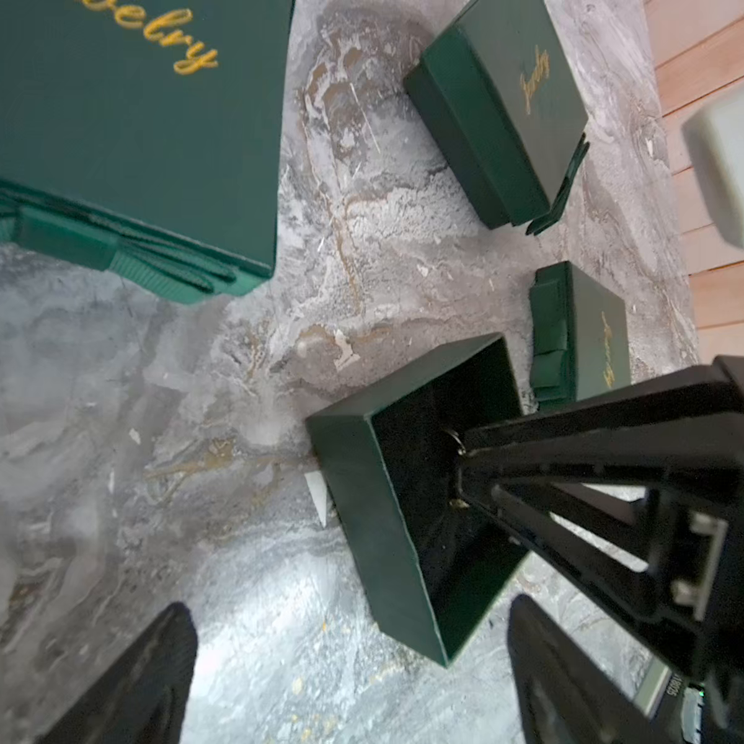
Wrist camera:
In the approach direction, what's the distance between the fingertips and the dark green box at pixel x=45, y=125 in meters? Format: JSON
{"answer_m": 0.022}
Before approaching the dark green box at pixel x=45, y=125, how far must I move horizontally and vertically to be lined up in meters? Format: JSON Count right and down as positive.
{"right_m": -0.054, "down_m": -0.092}
